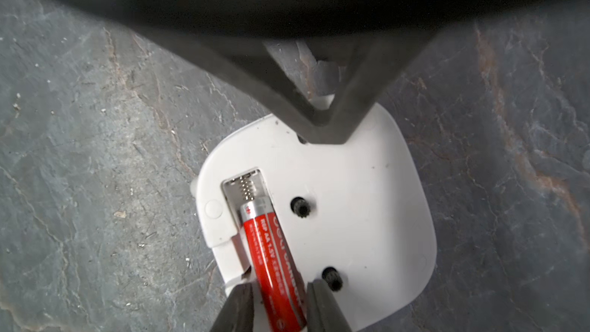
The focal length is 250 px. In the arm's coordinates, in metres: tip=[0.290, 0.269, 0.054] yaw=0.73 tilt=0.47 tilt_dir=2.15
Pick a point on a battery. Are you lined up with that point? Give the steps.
Battery: pixel (274, 265)
Going straight down, the gripper lands at: (280, 298)
Offset right in the picture ≈ -0.003 m
Offset up in the picture ≈ 0.011 m
Picture right, in the arm's axes = (cos(yaw), sin(yaw)) = (cos(0.73), sin(0.73)) = (0.745, 0.667)
Picture up, in the arm's axes = (-sin(yaw), cos(yaw)) = (-0.667, 0.745)
Move = offset right * picture right + offset up * picture up = -0.003 * (0.745, 0.667) + 0.011 * (-0.667, 0.745) = (-0.010, 0.006) m
New position = tip + move = (0.290, 0.269) + (-0.010, 0.006) = (0.280, 0.275) m
Length of the move = sqrt((-0.010)^2 + 0.006^2) = 0.012 m
Lined up (within 0.02 m)? 0.012 < 0.02, so yes
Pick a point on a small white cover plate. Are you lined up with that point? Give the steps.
Small white cover plate: pixel (367, 231)
Going straight down, the gripper lands at: (280, 298)
Offset right in the picture ≈ 0.037 m
Offset up in the picture ≈ 0.022 m
Picture right, in the arm's axes = (cos(yaw), sin(yaw)) = (cos(0.73), sin(0.73)) = (0.745, 0.667)
Picture up, in the arm's axes = (-sin(yaw), cos(yaw)) = (-0.667, 0.745)
Move = offset right * picture right + offset up * picture up = 0.037 * (0.745, 0.667) + 0.022 * (-0.667, 0.745) = (0.013, 0.041) m
New position = tip + move = (0.290, 0.269) + (0.013, 0.041) = (0.303, 0.310) m
Length of the move = sqrt(0.013^2 + 0.041^2) = 0.043 m
Lined up (within 0.02 m)? 0.043 >= 0.02, so no
